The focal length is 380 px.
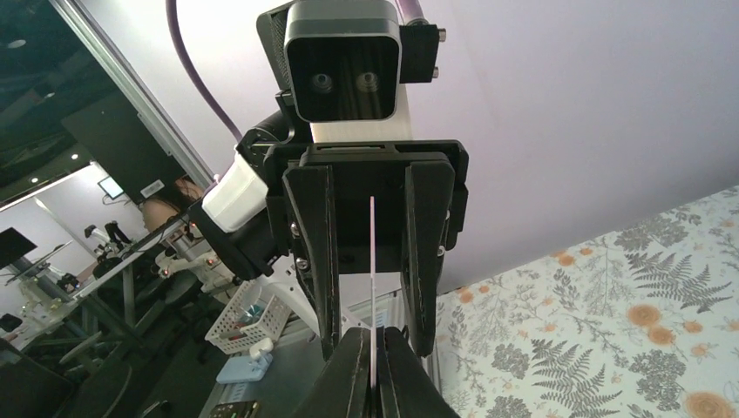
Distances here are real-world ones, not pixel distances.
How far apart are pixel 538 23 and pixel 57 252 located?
4459 millimetres

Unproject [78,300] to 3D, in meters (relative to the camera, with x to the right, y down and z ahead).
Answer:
(-2.168, 0.657, 2.745)

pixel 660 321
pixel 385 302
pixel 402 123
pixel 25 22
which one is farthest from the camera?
pixel 25 22

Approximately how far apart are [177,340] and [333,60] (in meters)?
3.35

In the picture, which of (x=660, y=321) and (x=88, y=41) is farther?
(x=88, y=41)

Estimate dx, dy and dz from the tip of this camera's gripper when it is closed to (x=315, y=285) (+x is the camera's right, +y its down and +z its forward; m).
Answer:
(-0.022, -0.007, 0.042)

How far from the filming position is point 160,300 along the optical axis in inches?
122.35

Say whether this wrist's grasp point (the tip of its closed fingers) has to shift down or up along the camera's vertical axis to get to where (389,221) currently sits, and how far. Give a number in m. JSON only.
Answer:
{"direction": "up", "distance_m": 0.029}

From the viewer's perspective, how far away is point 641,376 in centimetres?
48.3

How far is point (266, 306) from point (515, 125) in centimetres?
74.7

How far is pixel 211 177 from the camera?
2.631ft

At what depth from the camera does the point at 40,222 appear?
3564 mm

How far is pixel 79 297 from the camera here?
9.042ft

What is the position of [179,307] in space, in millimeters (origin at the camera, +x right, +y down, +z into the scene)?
(-1575, 783, 3049)

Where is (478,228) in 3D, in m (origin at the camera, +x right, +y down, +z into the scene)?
(0.230, 0.035, 0.800)

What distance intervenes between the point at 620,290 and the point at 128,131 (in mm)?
1021

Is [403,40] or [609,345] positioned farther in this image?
[609,345]

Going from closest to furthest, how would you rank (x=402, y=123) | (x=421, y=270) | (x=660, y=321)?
1. (x=421, y=270)
2. (x=402, y=123)
3. (x=660, y=321)

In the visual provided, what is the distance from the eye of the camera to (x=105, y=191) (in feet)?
11.99

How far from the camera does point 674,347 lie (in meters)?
0.49

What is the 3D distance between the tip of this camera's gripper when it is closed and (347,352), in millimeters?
21

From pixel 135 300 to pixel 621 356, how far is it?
347.5 centimetres

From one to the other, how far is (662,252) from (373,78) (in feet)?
2.26

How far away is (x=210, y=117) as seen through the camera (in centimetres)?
73.8

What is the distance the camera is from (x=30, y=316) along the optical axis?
2.60 meters

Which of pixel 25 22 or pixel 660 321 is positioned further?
pixel 25 22

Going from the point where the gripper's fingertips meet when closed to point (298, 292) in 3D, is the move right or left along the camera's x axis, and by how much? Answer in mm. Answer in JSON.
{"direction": "left", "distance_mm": 102}
